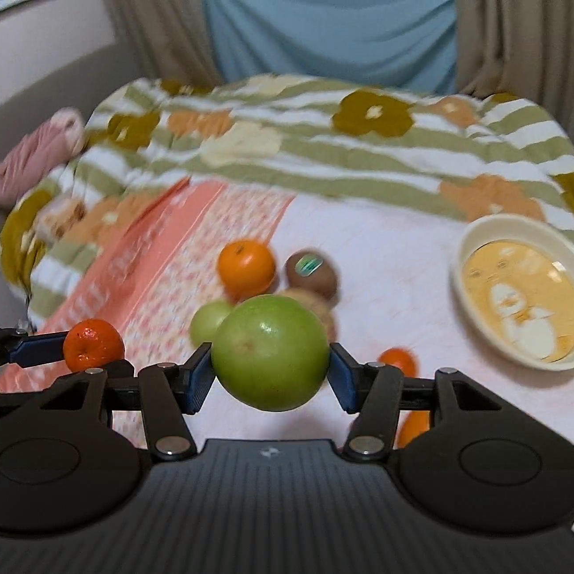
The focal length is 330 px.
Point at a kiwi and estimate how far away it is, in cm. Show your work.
Location: (308, 270)
Edge pixels: (285, 262), (337, 281)
Apparent size = sqrt((337 - 285)^2 + (281 - 262)^2) = 55 px
Real size ≈ 5.4 cm
Distance = focal length * real size / apparent size = 330 * 5.4 / 55 = 32.4 cm
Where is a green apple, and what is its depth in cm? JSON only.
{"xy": [269, 349], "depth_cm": 11.3}
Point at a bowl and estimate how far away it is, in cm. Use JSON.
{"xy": [495, 228], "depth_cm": 31.8}
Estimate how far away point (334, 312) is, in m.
0.314
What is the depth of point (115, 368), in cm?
16.0
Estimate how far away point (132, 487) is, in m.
0.043
